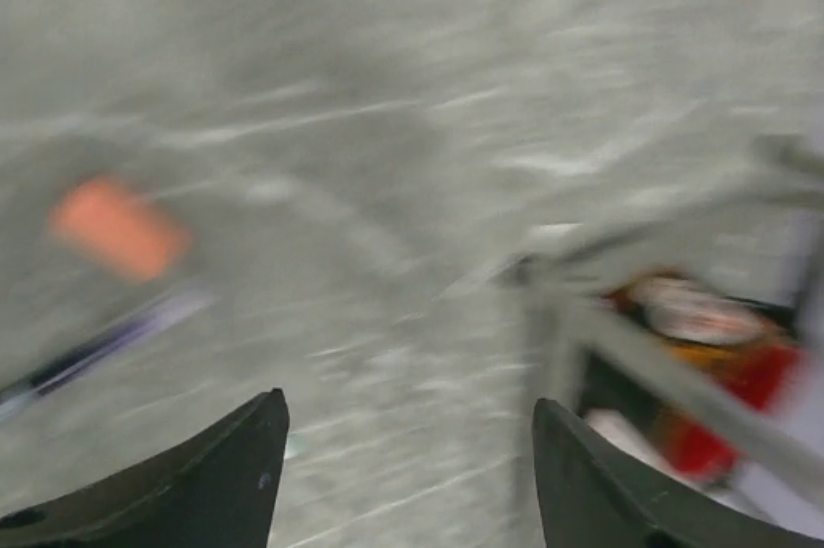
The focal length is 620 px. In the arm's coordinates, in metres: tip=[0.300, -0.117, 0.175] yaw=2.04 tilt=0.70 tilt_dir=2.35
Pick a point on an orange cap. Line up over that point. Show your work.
Orange cap: pixel (101, 216)
Spot straight below the gripper: (177, 182)
Error right in the picture ≈ -0.033 m
Error up in the picture ≈ 0.002 m
Picture right, in the arm's axes = (cos(yaw), sin(yaw)) = (cos(2.04), sin(2.04)) = (-0.452, 0.892)
Picture up, in the arm's axes = (-sin(yaw), cos(yaw)) = (-0.892, -0.452)
Move = error right × picture right + error up × picture up = -0.033 × (-0.452, 0.892) + 0.002 × (-0.892, -0.452) = (0.013, -0.030) m
Goal = tip + move = (0.300, -0.117) + (0.013, -0.030) = (0.313, -0.147) m
Length of the move = √(0.013² + (-0.030)²) = 0.033 m
Lined up before moving (within 0.02 m)? 0.033 ≥ 0.02, so no
